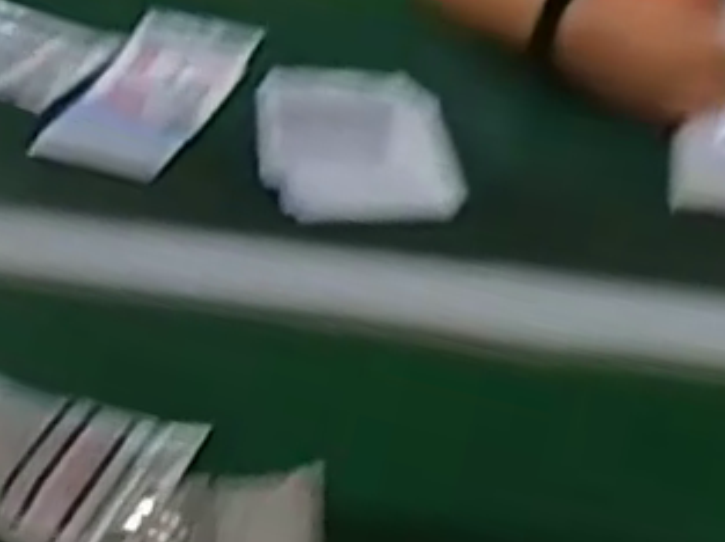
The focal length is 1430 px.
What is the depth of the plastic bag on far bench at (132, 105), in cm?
106.5
